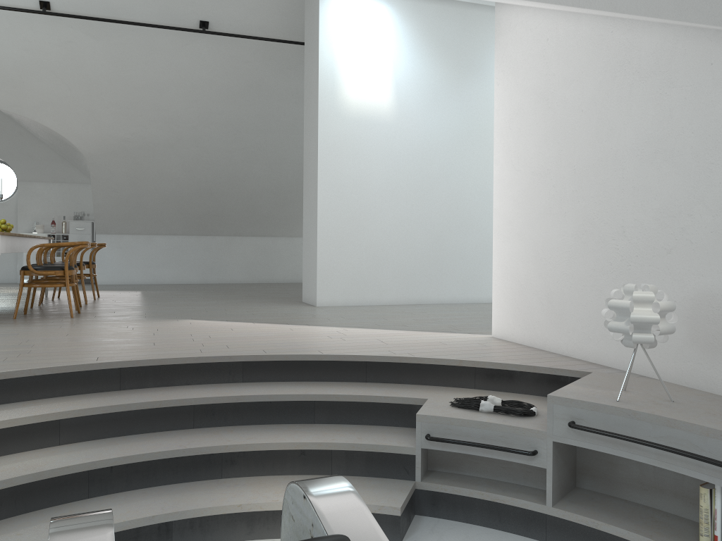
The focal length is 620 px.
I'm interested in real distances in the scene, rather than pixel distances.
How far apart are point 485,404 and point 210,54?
6.99m

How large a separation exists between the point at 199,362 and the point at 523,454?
6.59ft

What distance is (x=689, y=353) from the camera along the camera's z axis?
3110 mm

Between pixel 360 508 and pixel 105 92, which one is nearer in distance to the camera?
pixel 360 508

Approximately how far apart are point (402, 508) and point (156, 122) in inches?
313

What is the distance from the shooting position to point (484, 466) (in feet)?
10.7

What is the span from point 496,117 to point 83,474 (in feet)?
12.0

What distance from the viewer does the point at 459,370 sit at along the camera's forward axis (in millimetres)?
3838

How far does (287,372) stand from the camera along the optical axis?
3.97 metres

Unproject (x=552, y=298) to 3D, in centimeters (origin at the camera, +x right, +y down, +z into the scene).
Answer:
(127, 31, 416)

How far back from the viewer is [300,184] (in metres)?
11.2

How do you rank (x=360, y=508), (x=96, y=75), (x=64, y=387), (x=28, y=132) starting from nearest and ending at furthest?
(x=360, y=508) → (x=64, y=387) → (x=96, y=75) → (x=28, y=132)

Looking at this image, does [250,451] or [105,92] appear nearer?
[250,451]

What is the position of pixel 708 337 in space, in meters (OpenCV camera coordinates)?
(1.67, 0.41, 3.00)

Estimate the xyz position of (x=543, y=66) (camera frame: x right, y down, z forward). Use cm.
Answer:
(125, -127, 427)

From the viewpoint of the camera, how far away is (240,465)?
3.25 m

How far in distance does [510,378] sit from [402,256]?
4.03 m

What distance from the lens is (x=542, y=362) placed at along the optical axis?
148 inches

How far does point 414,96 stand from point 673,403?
18.4 feet

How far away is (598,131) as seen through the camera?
12.3 feet

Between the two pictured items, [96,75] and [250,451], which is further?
[96,75]

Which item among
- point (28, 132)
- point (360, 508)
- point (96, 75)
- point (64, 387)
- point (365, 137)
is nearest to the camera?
point (360, 508)

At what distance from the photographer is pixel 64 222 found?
11.4 metres
